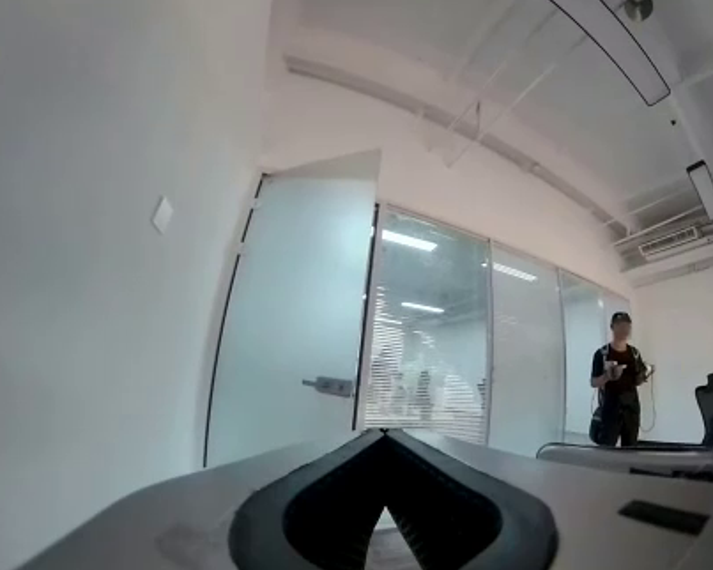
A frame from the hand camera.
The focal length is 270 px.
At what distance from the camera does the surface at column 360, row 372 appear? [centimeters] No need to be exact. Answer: 161 centimeters
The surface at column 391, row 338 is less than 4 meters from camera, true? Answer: Yep
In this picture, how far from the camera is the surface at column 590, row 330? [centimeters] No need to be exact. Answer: 245 centimeters
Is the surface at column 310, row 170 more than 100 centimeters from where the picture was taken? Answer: Yep
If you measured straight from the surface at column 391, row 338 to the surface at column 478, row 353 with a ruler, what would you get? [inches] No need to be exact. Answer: 30 inches
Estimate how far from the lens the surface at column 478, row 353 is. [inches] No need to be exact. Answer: 75 inches
